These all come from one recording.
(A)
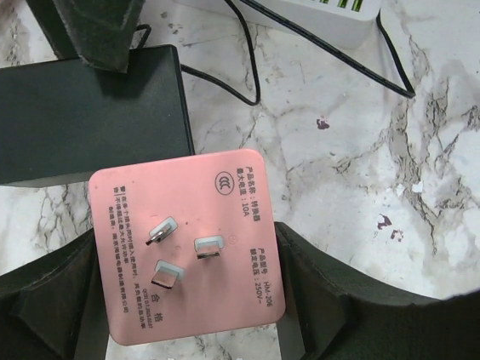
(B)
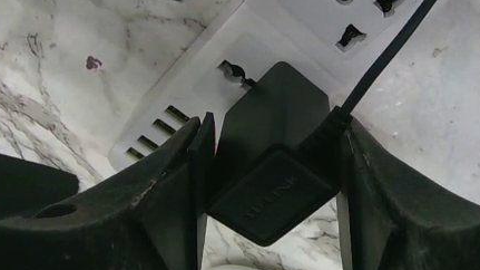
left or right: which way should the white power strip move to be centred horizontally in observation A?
Left.

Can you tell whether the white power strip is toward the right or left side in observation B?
Right.

